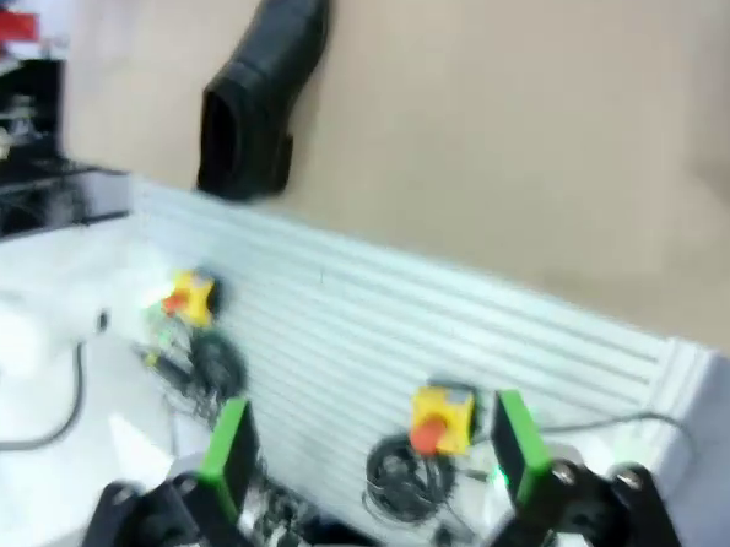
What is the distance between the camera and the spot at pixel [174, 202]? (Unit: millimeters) 796 millimeters.
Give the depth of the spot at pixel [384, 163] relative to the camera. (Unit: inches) 16.3 inches.
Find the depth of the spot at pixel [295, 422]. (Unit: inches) 30.6 inches.
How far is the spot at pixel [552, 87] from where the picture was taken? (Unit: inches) 12.6 inches.
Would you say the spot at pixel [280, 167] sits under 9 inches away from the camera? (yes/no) No.
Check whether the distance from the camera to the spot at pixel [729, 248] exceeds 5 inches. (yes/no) Yes.
